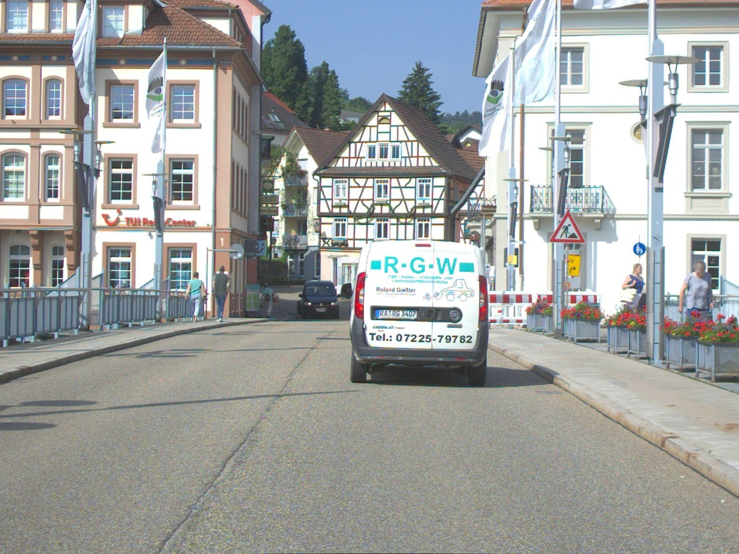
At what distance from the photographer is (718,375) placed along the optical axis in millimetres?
20532

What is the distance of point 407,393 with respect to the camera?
18.1 meters

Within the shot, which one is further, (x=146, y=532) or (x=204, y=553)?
(x=146, y=532)

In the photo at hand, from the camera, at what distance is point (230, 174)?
6260cm

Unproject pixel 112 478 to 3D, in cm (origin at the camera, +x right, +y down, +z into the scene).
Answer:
(-169, 131, 1041)

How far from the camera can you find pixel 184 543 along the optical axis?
8.15 meters

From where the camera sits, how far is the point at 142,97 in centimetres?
6301

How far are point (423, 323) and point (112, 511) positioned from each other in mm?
10831

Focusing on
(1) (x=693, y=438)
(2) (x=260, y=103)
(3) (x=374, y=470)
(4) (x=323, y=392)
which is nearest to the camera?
(3) (x=374, y=470)

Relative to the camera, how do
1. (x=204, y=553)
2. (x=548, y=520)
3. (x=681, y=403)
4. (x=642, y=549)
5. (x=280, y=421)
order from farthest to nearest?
(x=681, y=403) > (x=280, y=421) > (x=548, y=520) > (x=642, y=549) > (x=204, y=553)

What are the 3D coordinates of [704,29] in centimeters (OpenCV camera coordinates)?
(1095, -804, 5168)

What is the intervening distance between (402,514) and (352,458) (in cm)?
262

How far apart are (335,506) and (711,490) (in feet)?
9.03

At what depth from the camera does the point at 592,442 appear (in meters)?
13.5

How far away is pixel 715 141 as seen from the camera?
2039 inches

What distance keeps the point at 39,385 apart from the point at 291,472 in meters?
7.92

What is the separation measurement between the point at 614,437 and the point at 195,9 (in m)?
53.2

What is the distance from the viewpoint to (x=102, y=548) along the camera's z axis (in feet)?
26.0

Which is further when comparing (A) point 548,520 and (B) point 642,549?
(A) point 548,520

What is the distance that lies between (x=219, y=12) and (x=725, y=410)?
52759 mm

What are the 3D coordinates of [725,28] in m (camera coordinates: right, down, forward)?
(11.61, -8.04, 51.56)

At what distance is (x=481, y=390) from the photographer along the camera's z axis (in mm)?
18958

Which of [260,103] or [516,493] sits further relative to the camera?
[260,103]
